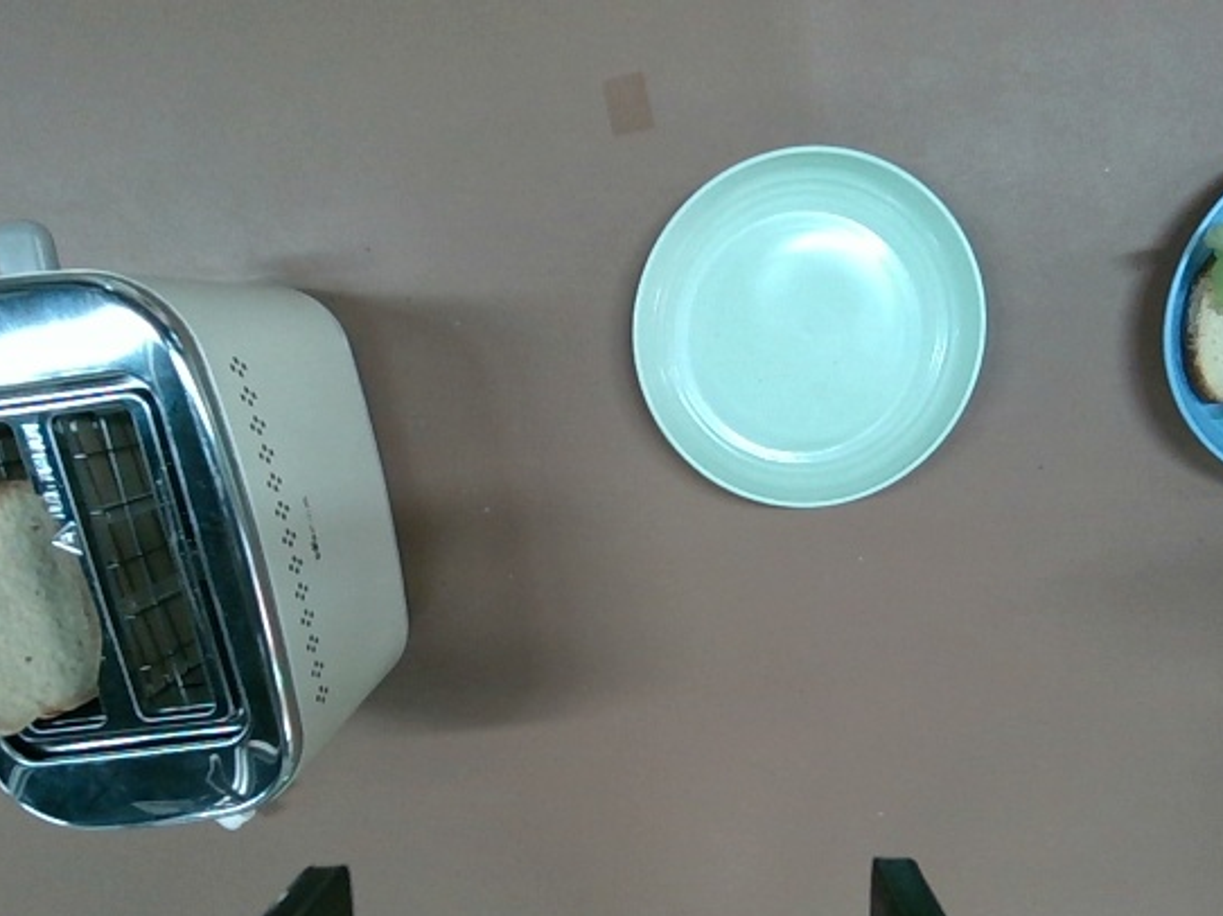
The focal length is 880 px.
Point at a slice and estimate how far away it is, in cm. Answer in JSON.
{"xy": [21, 619], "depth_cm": 37.3}
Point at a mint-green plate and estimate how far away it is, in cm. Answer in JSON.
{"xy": [813, 298], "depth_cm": 50.3}
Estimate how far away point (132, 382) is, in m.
0.353
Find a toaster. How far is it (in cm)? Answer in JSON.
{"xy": [186, 423], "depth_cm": 35.7}
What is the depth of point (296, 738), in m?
0.403
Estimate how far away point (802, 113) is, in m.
0.486
